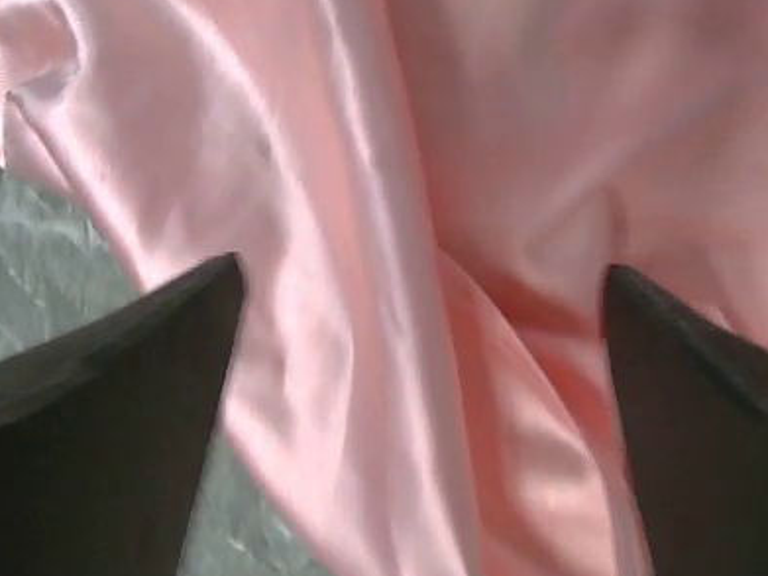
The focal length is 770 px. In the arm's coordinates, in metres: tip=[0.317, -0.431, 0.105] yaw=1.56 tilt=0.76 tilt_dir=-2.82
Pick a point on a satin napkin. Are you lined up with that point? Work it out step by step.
Satin napkin: pixel (425, 12)
Where the gripper would land, going straight down: (518, 198)
Offset right in the image ≈ -0.030 m
Offset up in the image ≈ 0.054 m
Image right, in the arm's axes = (cos(yaw), sin(yaw)) = (cos(1.56), sin(1.56)) = (0.011, 1.000)
Image up, in the arm's axes = (-sin(yaw), cos(yaw)) = (-1.000, 0.011)
Move = offset right × image right + offset up × image up = -0.030 × (0.011, 1.000) + 0.054 × (-1.000, 0.011) = (-0.054, -0.029) m
New position = tip + move = (0.317, -0.431) + (-0.054, -0.029) = (0.263, -0.460) m
Length of the move = √((-0.054)² + (-0.029)²) = 0.061 m
Lined up (within 0.02 m)? 0.061 ≥ 0.02, so no
